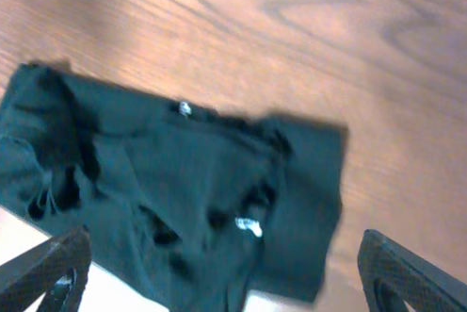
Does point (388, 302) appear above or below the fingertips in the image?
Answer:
below
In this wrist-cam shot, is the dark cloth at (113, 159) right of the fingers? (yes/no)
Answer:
no
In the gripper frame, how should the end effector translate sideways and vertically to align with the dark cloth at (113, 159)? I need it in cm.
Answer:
left: 13.1 centimetres / down: 9.6 centimetres
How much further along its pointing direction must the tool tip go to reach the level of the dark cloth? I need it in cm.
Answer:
24.1 centimetres
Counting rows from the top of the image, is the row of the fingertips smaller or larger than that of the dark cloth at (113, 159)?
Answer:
larger
